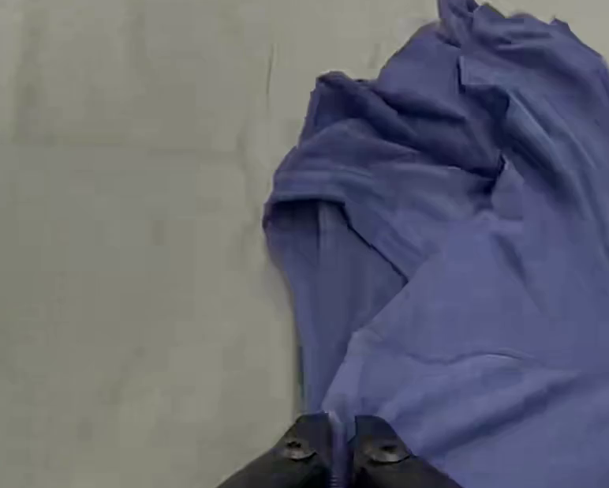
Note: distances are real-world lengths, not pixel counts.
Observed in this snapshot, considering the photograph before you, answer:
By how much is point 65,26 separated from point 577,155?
1.552ft

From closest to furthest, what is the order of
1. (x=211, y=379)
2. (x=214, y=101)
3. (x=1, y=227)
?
(x=211, y=379)
(x=1, y=227)
(x=214, y=101)

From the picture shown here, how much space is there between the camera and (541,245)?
218mm

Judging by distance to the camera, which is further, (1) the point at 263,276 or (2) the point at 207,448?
(1) the point at 263,276

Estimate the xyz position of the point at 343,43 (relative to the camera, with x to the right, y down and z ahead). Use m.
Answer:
(0.031, -0.173, 0.360)

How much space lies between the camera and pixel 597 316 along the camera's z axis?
0.198 m

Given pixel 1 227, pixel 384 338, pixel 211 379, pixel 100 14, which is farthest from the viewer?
pixel 100 14

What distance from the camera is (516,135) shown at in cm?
26.3

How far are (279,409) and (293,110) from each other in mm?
204

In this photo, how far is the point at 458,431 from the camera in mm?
159

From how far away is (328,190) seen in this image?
0.769 ft

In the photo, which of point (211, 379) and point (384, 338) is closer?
point (384, 338)

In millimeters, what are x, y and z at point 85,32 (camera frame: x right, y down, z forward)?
(-218, -201, 375)

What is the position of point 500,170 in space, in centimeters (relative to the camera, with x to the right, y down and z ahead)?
(12.3, -4.6, 26.0)

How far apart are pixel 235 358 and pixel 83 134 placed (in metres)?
0.205

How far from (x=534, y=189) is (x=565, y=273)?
6.7cm

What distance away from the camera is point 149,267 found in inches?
9.80

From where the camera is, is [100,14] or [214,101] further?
[100,14]

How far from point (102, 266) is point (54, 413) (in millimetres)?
89

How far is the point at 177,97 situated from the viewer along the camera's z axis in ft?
1.056

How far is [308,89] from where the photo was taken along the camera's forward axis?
12.86 inches

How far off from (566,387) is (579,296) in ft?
0.186

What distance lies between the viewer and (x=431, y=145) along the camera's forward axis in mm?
269
